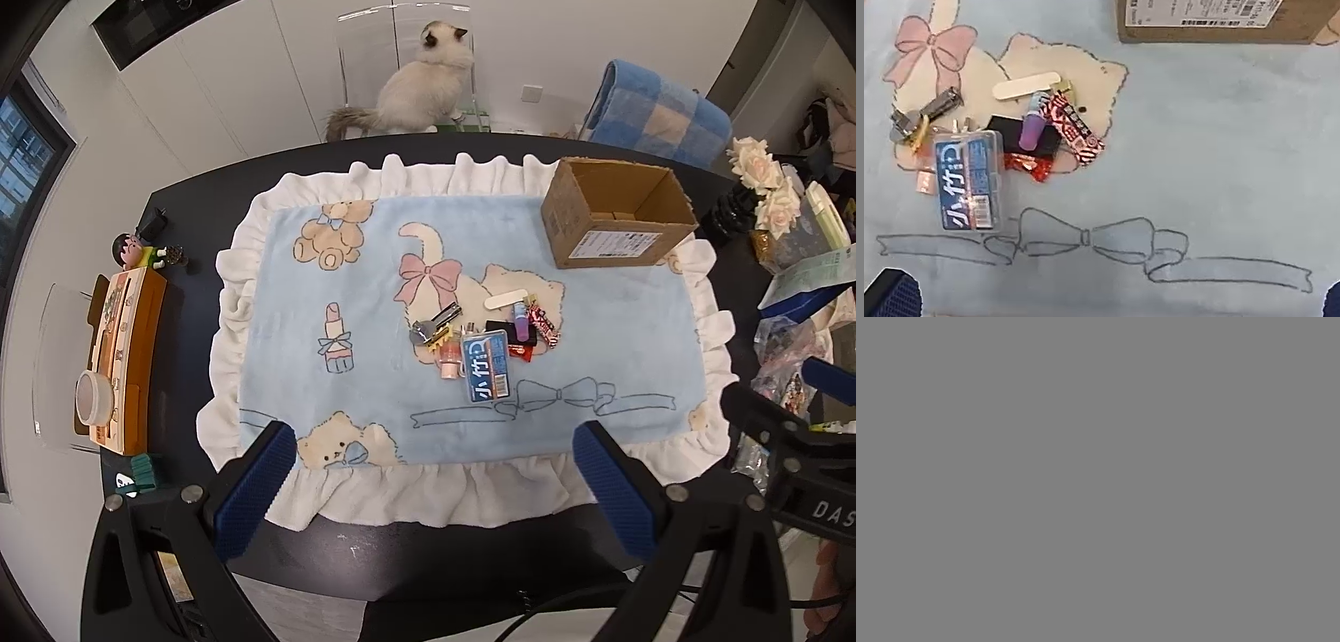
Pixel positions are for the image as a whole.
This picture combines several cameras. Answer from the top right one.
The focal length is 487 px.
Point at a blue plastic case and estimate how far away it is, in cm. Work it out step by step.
Position in the image: (968, 185)
Edges: (967, 134), (967, 230)
Span in pixels = 230 - 134 = 96 px
True span ≈ 8.0 cm
Distance from the camera = focal length × true span / span in pixels = 487 × 8.0 / 96 = 40.6 cm
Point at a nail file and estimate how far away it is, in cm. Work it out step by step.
Position in the image: (1027, 87)
Edges: (992, 93), (1061, 79)
Span in pixels = √((1061 - 992)² + (93 - 79)²) = 70 px
True span ≈ 6.6 cm
Distance from the camera = focal length × true span / span in pixels = 487 × 6.6 / 70 = 45.9 cm
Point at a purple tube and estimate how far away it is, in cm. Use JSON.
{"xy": [1033, 130], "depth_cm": 40.7}
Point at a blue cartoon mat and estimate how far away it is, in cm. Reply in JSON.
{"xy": [1238, 176], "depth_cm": 42.4}
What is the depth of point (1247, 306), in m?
0.393
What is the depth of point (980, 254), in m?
0.405
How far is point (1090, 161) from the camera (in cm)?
42.7
